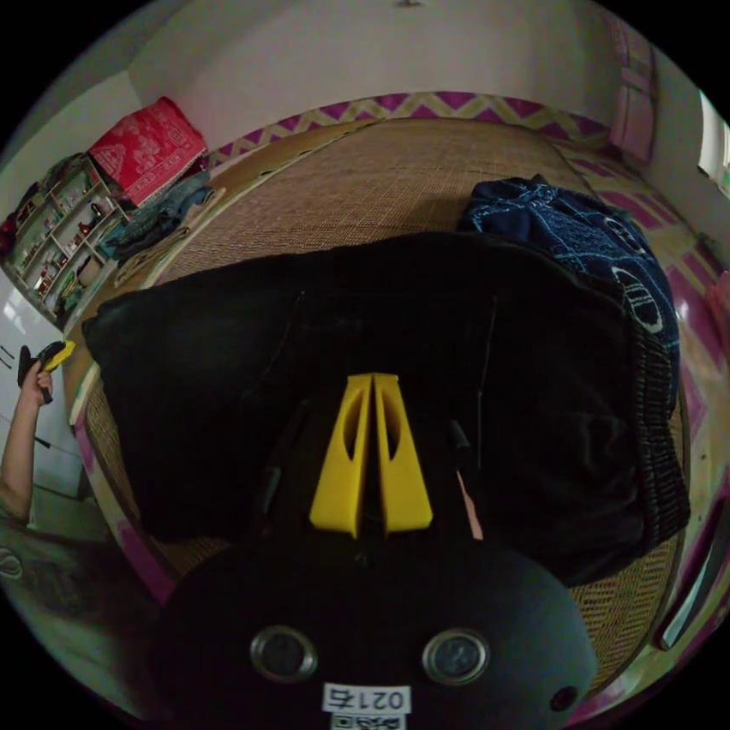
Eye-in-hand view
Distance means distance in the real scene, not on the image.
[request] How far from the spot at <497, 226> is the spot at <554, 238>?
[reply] approx. 88 millimeters
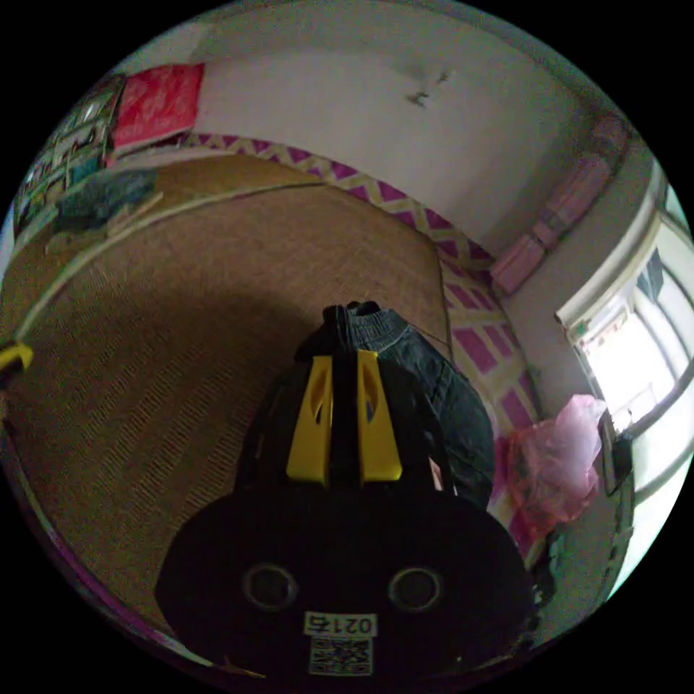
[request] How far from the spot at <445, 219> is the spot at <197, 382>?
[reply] approx. 2159 millimeters
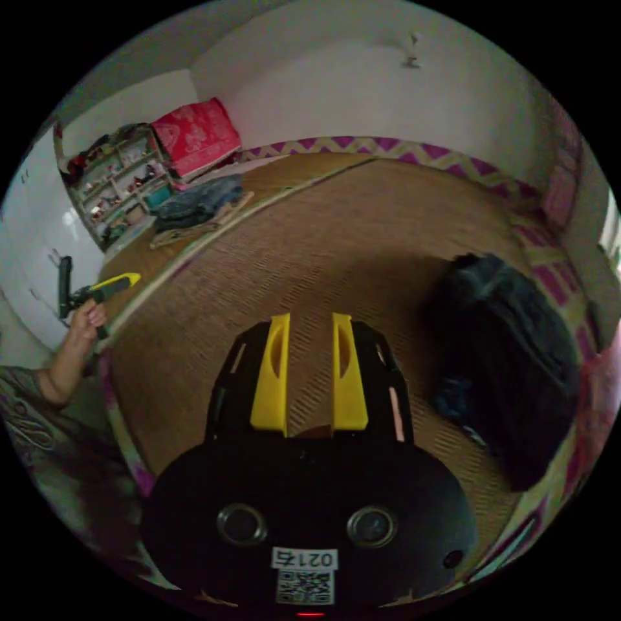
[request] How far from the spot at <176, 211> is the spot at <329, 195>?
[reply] approx. 744 millimeters
